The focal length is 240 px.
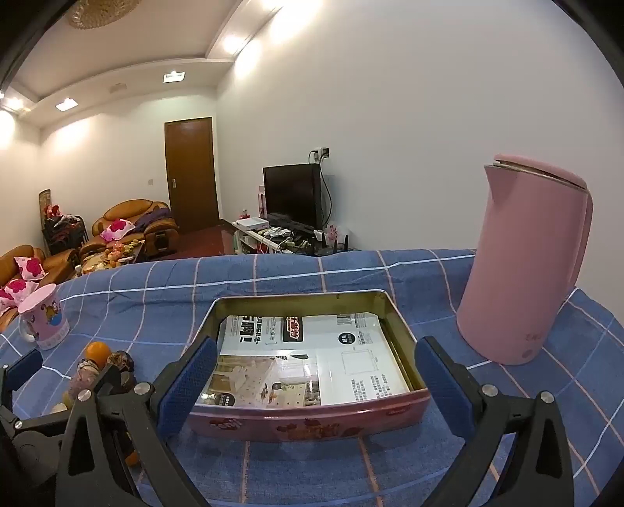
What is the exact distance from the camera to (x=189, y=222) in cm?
381.6

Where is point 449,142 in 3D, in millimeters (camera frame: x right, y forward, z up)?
(593, 829, 557)

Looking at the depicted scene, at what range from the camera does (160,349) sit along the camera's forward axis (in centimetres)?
23.9

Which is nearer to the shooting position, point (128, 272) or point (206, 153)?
point (128, 272)

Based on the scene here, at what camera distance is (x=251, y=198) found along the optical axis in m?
2.798

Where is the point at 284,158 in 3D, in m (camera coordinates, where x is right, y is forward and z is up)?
(-0.264, 1.961, 0.983)

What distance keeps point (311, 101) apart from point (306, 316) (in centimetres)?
177.1

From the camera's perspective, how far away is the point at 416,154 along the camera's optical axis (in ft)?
3.245

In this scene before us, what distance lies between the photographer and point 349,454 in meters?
0.137

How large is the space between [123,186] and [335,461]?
4.452 metres

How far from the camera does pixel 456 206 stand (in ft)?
2.976

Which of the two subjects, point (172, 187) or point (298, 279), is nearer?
point (298, 279)

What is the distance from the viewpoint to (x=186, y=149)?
3368 mm

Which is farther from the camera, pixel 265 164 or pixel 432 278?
pixel 265 164

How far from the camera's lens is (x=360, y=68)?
1034mm

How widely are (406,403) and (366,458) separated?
0.172ft

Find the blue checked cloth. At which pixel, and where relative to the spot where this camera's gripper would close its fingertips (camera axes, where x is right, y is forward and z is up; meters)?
(351, 273), offset (0.048, 0.185, 0.030)

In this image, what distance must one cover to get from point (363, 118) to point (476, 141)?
2.260 feet
